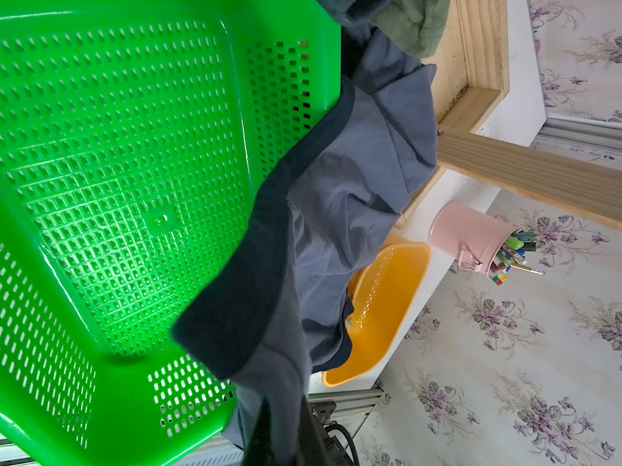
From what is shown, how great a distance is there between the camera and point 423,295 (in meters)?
0.711

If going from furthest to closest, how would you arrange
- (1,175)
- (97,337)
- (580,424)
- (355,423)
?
(355,423)
(580,424)
(97,337)
(1,175)

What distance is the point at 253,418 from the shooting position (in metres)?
0.084

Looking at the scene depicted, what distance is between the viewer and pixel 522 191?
1.134ft

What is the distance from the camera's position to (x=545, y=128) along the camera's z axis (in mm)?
757

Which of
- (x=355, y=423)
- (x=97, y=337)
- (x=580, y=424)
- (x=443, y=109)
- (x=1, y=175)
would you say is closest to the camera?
(x=1, y=175)

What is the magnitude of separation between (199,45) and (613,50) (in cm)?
66.0

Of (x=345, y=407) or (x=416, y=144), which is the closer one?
(x=416, y=144)

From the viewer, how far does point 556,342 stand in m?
0.661

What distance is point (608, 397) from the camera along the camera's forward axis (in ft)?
1.967

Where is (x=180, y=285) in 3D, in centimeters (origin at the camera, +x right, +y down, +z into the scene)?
(-14.2, 5.3, 31.0)

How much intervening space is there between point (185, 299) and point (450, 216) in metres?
0.478

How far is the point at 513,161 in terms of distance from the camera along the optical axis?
0.360 metres

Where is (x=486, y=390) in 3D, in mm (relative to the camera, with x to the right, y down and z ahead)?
(392, 334, 707)

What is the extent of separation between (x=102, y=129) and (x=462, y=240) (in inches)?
21.48

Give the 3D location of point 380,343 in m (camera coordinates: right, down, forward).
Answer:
(0.122, 0.189, 0.554)

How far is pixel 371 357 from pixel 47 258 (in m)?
0.497

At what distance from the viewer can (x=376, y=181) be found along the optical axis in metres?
0.289

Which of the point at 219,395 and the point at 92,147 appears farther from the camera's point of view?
the point at 219,395

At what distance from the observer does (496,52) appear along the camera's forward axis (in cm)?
39.7

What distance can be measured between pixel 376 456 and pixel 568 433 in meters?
0.419

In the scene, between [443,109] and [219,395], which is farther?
[443,109]

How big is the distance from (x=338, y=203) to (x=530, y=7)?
53.2 cm
